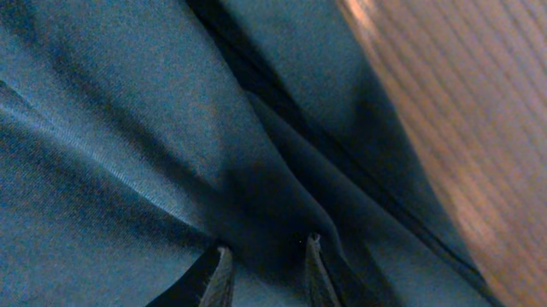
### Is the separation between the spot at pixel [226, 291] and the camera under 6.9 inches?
yes

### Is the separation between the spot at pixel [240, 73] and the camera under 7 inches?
yes

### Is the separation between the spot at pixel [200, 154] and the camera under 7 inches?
yes

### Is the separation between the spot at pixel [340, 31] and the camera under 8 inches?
yes

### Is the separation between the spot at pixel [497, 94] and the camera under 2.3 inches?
no

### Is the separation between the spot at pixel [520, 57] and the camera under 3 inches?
no

